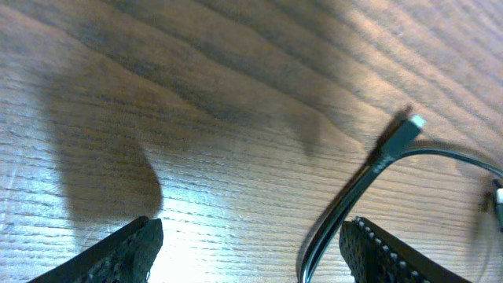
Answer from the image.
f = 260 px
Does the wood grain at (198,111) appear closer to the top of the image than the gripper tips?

Yes.

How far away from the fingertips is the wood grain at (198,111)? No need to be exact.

The gap is 2 inches.

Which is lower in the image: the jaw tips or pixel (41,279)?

In the image, pixel (41,279) appears lower than the jaw tips.

